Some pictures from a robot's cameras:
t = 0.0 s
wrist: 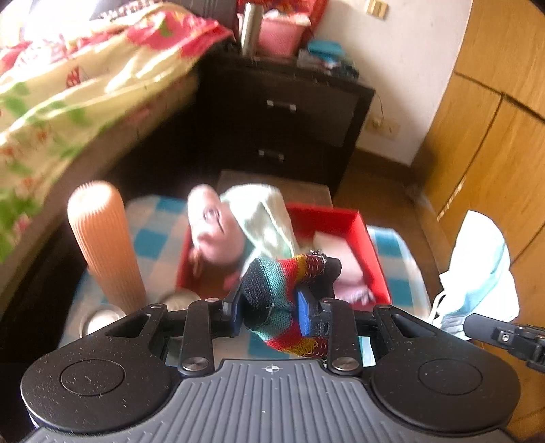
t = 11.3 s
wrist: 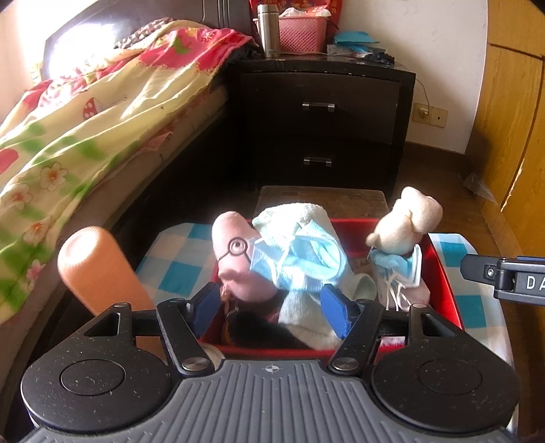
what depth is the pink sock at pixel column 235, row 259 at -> 26 centimetres
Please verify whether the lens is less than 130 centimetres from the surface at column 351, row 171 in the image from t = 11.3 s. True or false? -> true
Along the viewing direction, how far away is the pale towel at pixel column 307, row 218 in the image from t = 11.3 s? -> 28 centimetres
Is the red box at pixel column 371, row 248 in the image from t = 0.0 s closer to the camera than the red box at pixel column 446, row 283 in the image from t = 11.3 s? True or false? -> false
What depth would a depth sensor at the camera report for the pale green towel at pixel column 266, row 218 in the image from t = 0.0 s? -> 34 centimetres
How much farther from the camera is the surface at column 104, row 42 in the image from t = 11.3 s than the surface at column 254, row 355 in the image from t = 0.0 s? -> 50 centimetres
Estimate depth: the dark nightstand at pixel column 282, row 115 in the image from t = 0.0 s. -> 75 centimetres
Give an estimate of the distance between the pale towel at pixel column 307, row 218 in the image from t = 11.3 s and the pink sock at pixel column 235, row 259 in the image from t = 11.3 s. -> 9 centimetres
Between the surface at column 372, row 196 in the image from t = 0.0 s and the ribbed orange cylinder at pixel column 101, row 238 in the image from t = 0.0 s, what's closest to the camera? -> the ribbed orange cylinder at pixel column 101, row 238 in the image from t = 0.0 s
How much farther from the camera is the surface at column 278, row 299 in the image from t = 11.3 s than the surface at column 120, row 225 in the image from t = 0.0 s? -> 6 centimetres
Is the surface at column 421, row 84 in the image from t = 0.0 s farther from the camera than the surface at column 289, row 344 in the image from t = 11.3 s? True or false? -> true
